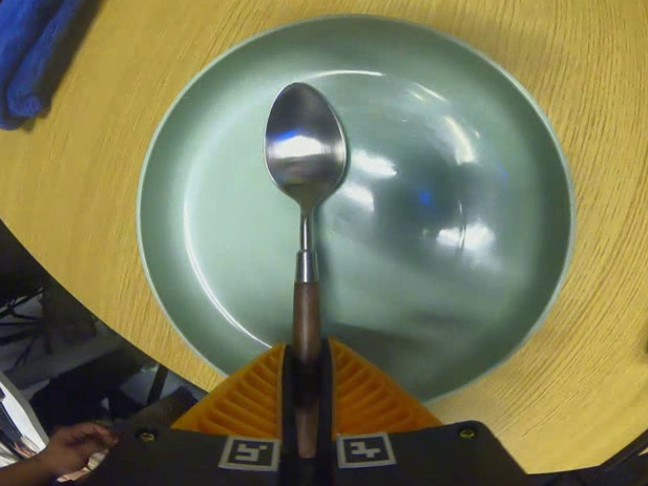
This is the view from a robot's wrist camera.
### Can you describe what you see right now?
My gripper is holding a metal spoon with a wooden-looking handle over a green plate on a light wooden table, with a blue cloth in one corner.

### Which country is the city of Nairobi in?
Kenya

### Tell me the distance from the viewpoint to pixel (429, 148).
From the lens, pixel (429, 148) is about 14.4cm away.

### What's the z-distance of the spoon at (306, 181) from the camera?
Relative to the camera, the spoon at (306, 181) sits at a depth of 15.3cm.

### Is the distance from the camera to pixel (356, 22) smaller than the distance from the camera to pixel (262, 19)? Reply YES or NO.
YES

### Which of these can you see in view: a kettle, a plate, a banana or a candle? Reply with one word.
Plate

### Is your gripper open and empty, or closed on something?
Closed on something

